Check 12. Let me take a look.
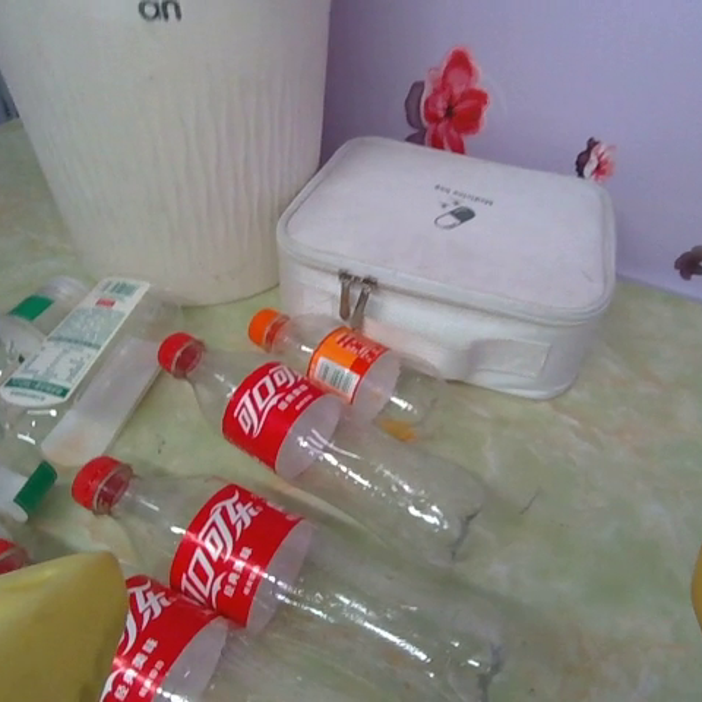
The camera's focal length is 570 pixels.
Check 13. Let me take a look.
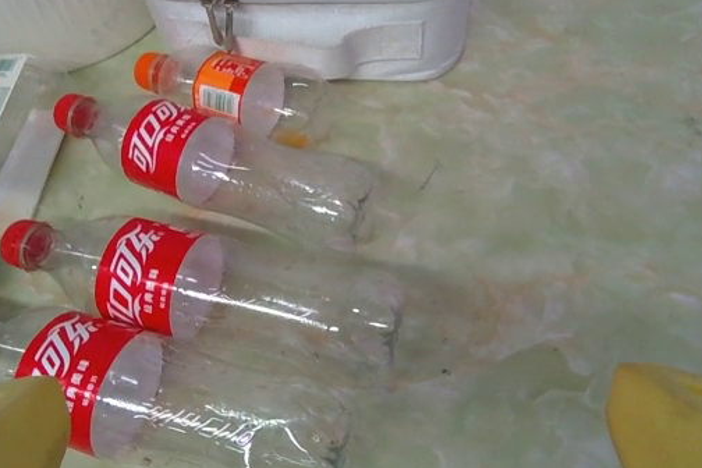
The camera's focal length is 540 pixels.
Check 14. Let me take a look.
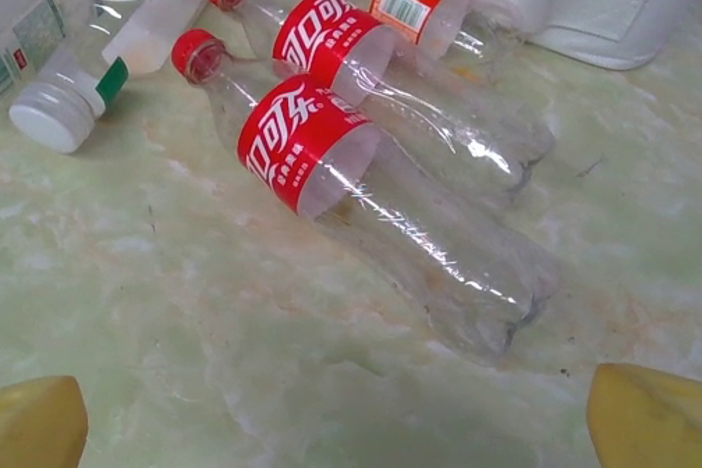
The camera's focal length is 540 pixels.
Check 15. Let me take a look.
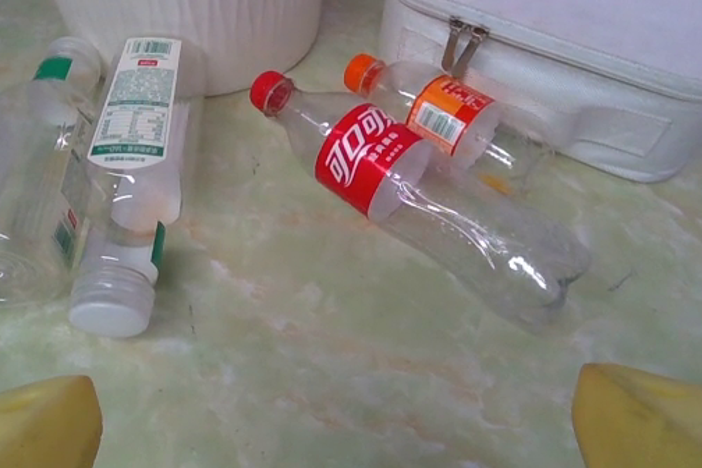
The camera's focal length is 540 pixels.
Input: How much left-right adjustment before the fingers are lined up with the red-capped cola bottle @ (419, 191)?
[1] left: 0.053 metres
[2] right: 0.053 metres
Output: [2] right: 0.053 metres
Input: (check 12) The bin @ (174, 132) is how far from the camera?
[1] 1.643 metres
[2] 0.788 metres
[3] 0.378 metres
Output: [3] 0.378 metres
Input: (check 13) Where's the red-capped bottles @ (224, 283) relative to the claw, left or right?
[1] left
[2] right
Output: [1] left
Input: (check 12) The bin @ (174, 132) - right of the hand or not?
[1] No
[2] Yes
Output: [1] No
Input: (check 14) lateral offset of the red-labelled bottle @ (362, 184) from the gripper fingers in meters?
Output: right: 0.016 metres
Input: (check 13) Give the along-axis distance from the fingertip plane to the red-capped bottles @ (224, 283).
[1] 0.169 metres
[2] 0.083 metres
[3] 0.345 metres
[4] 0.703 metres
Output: [1] 0.169 metres
